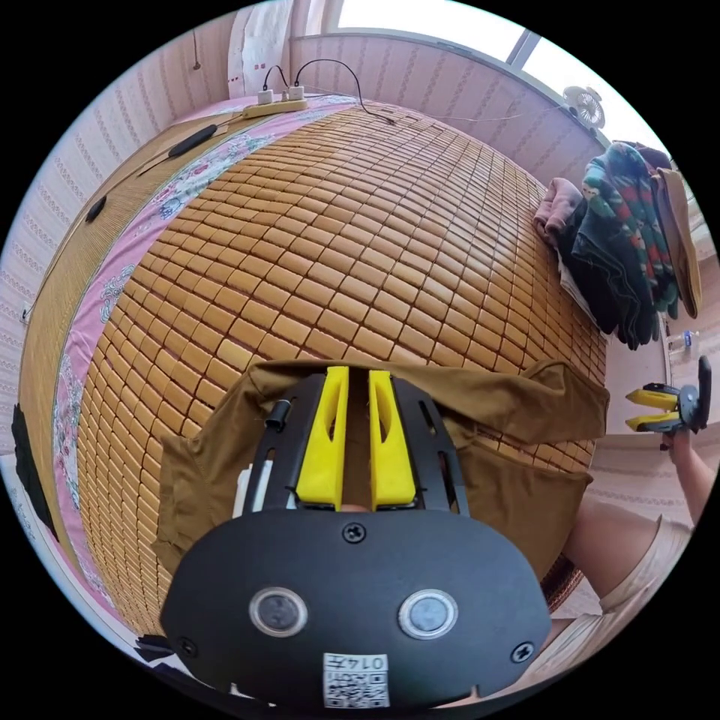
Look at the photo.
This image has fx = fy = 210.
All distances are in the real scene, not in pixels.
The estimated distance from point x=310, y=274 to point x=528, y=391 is 33 centimetres.
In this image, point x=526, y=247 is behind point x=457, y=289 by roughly 5 centimetres.
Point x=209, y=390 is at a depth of 21 centimetres.
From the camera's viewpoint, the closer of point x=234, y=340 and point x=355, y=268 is point x=234, y=340.
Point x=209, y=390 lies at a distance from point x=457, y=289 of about 35 centimetres.
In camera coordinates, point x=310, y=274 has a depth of 25 centimetres.
